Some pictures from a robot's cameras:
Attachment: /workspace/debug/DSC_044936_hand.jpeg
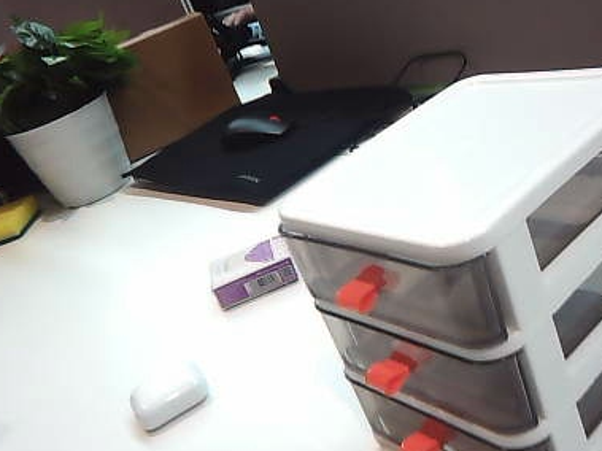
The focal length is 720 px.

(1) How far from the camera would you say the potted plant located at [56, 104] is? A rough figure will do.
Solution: 1.03 metres
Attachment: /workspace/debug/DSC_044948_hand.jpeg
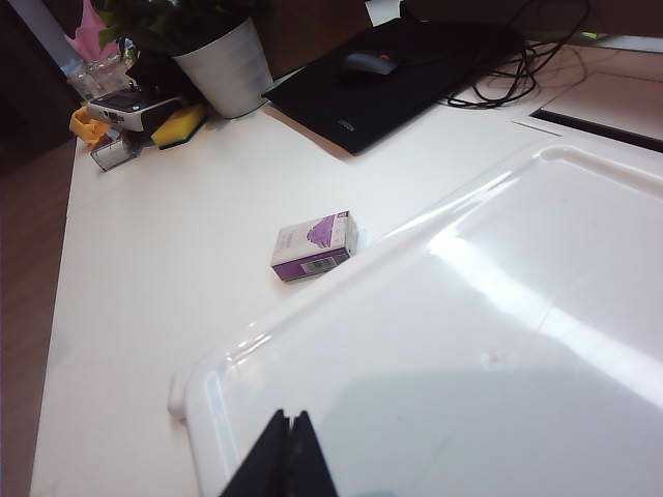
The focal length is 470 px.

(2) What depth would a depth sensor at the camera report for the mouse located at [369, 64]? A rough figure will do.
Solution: 0.67 metres
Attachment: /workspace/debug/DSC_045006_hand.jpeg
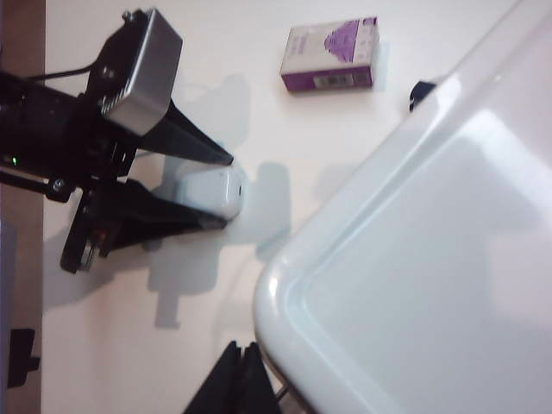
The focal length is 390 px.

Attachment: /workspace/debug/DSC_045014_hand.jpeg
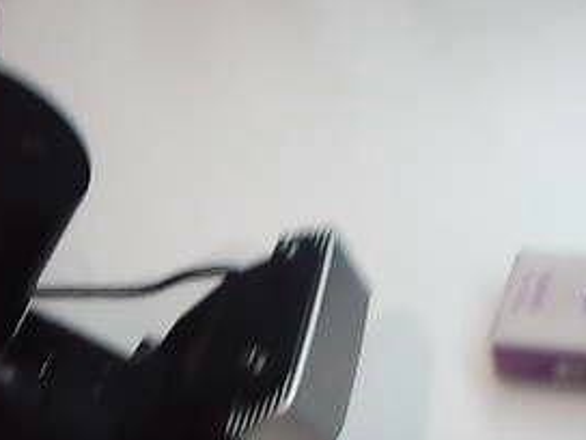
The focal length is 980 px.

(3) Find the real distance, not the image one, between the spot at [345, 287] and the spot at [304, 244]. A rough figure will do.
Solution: 0.02 metres
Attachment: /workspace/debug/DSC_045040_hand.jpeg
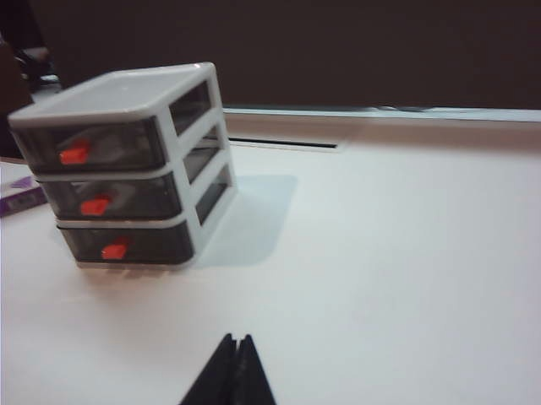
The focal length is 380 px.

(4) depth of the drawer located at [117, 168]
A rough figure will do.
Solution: 0.31 metres
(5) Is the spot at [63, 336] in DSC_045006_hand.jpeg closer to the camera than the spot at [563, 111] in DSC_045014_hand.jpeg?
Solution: yes
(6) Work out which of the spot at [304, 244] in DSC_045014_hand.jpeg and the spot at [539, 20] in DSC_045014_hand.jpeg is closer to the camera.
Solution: the spot at [304, 244] in DSC_045014_hand.jpeg
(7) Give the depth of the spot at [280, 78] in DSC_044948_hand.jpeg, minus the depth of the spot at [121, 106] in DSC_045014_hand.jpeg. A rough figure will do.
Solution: 0.28 metres
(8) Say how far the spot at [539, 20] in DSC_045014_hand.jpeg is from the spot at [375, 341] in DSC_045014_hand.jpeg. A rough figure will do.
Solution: 0.26 metres
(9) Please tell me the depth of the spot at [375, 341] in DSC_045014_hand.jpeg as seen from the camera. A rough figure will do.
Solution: 0.44 metres
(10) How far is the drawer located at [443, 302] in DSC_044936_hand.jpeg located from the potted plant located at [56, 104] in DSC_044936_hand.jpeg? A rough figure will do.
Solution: 0.86 metres
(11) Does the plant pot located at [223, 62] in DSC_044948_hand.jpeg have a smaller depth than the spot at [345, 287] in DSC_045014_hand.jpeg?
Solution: no
